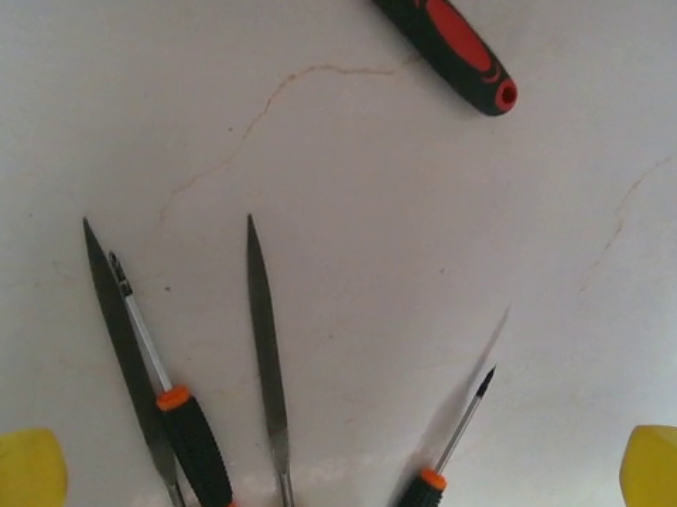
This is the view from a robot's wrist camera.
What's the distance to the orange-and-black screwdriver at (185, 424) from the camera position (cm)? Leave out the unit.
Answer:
18.4
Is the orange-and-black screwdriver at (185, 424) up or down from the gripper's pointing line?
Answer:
down
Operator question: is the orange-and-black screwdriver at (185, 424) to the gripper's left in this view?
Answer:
Yes
